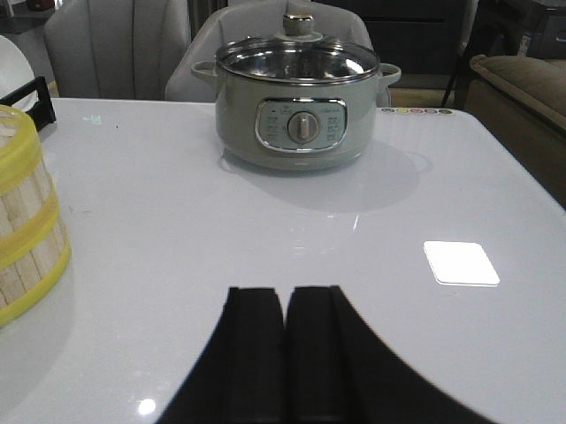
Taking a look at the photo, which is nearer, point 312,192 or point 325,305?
point 325,305

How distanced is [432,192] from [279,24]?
1.860 feet

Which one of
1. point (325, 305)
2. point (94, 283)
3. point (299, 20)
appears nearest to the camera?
point (325, 305)

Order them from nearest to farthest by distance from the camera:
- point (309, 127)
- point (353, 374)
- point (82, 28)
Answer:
point (353, 374) < point (309, 127) < point (82, 28)

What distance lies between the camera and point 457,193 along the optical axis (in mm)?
599

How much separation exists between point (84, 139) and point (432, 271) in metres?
0.564

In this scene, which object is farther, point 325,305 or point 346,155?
point 346,155

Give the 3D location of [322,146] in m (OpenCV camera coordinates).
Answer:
(0.056, -0.073, 0.573)

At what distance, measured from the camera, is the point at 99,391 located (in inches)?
13.08

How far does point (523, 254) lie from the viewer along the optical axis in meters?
0.486

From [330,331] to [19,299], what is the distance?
0.377 meters

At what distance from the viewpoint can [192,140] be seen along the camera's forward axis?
0.716 m

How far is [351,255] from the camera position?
467 millimetres

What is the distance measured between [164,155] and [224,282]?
306 millimetres

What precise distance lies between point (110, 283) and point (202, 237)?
11.0cm

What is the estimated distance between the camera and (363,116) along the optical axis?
59.8 cm

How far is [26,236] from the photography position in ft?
1.258

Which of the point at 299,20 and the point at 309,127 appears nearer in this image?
the point at 309,127

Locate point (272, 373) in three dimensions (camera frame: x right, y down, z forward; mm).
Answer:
(-1, 35, 90)

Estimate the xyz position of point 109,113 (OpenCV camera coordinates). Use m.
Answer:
(-0.311, -0.161, 0.798)

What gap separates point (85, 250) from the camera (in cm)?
47.2

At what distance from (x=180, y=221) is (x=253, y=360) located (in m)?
0.444

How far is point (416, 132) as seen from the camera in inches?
30.46
